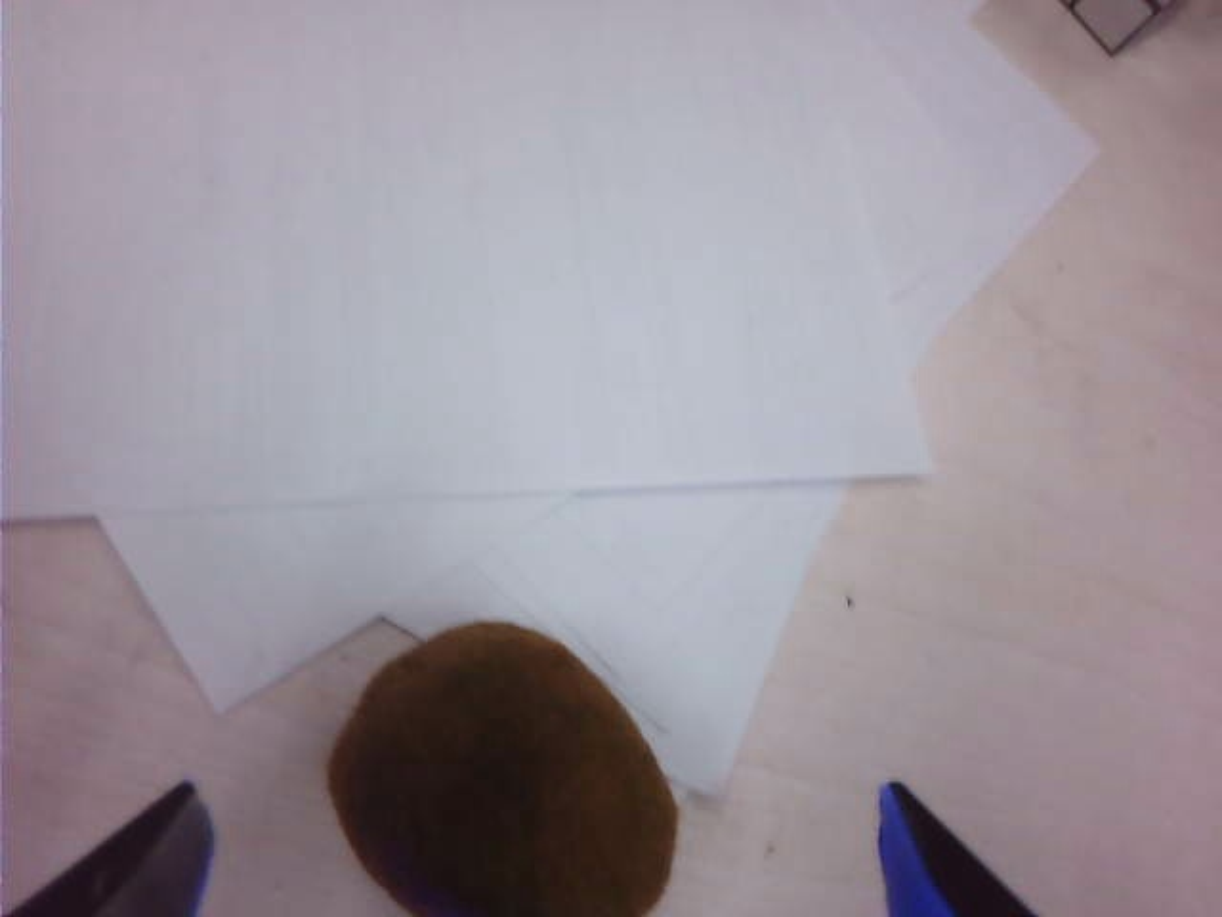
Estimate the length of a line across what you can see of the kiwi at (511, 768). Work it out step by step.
Actual size ≈ 6.3 cm
Endpoints: (329, 768), (659, 768)
Size in pixels = 659 - 329 = 330 px
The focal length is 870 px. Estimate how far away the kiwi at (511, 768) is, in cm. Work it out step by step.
Depth = focal length * actual size / size in pixels = 870 * 6.3 / 330 = 16.6 cm
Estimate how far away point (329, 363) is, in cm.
22.3
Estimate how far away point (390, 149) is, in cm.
25.2
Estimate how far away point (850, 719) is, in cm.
23.3
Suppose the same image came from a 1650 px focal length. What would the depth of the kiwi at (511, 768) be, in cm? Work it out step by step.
Depth = focal length * actual size / size in pixels = 1650 * 6.3 / 330 = 31.5 cm
